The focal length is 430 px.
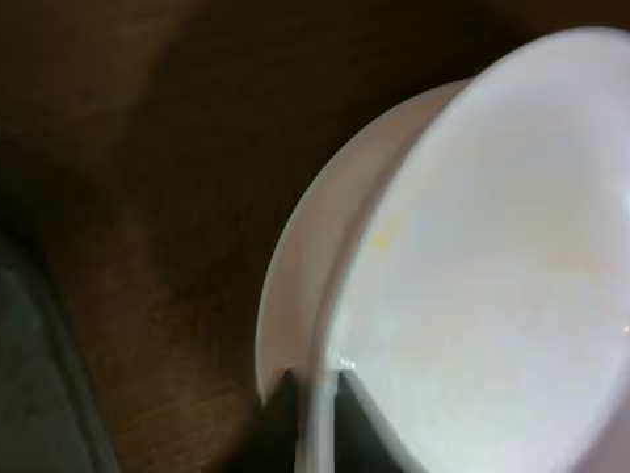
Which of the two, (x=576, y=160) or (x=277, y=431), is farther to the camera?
(x=576, y=160)

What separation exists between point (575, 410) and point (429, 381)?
0.225ft

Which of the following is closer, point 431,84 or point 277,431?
point 277,431

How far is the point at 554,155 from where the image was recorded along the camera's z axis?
14.4 cm

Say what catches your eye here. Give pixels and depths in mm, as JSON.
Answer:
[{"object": "white plate", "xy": [513, 263], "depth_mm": 146}]

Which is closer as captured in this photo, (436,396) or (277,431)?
(277,431)

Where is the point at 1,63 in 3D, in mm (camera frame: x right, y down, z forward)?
(-101, -56, 135)

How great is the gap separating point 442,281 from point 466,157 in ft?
0.133

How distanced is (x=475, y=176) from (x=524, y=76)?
33 millimetres

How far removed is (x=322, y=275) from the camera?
0.432 ft

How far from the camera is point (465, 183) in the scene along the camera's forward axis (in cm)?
13.7

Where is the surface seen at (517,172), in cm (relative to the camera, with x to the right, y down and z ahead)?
(6.8, -2.1, 14.2)

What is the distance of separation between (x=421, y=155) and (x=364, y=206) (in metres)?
0.023

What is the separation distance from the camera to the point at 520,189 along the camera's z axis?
14.4 cm

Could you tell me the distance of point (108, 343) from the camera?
0.149 meters

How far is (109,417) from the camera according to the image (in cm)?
15.0

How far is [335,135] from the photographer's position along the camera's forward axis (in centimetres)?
16.1

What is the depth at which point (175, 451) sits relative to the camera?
15.6cm
